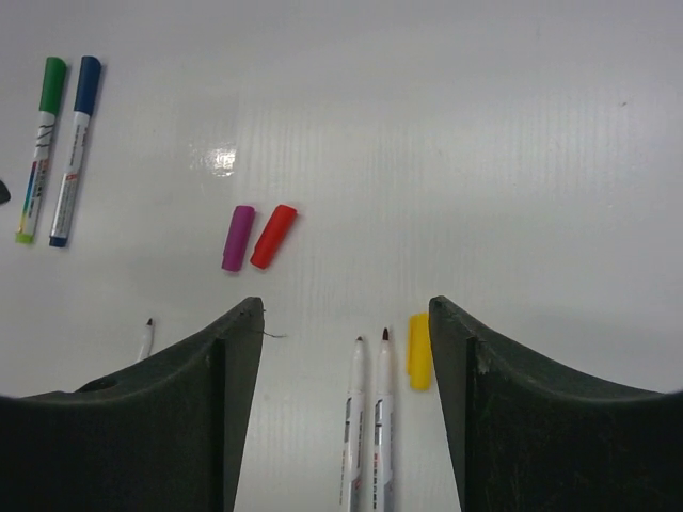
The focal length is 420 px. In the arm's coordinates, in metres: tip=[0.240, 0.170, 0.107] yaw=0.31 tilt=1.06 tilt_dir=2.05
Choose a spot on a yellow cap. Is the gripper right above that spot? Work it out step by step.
Yellow cap: at (419, 349)
Going straight down, the gripper lands at: (394, 310)
Error right in the picture: about 0.013 m
Error up in the picture: about -0.021 m
Picture right, in the arm's axes = (cos(yaw), sin(yaw)) = (cos(0.31), sin(0.31)) = (0.952, 0.305)
Picture up, in the arm's axes = (-sin(yaw), cos(yaw)) = (-0.305, 0.952)
Move = error right * picture right + error up * picture up = 0.013 * (0.952, 0.305) + (-0.021) * (-0.305, 0.952) = (0.019, -0.016) m
New position = tip + move = (0.240, 0.170) + (0.019, -0.016) = (0.259, 0.154) m
Length of the move = sqrt(0.019^2 + (-0.016)^2) = 0.025 m
Lined up (within 0.02 m)? 0.025 >= 0.02, so no
